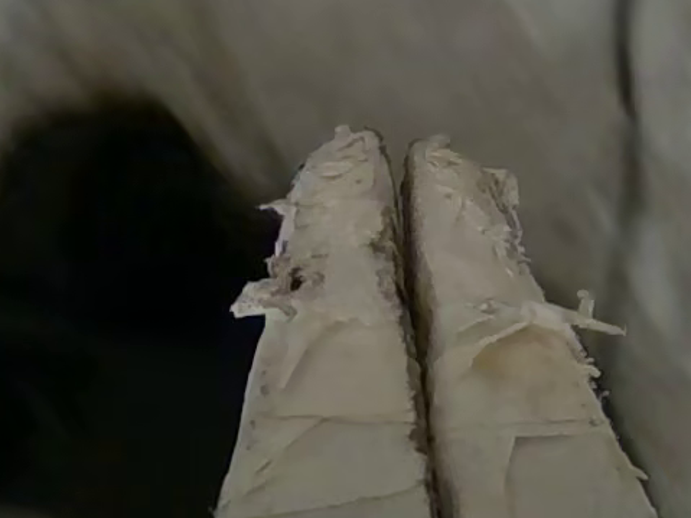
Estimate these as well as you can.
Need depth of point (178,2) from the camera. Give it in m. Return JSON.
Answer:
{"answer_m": 0.434}
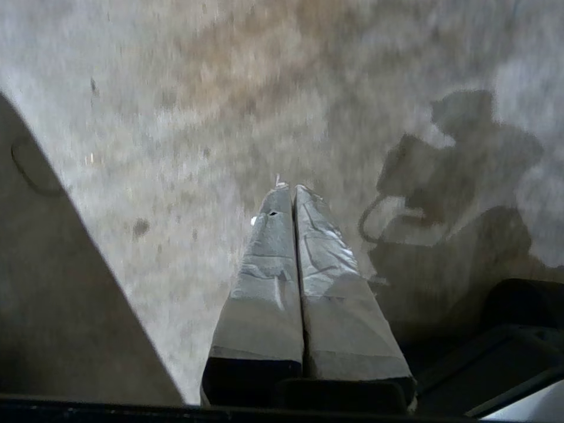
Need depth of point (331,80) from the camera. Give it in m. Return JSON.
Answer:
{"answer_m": 0.481}
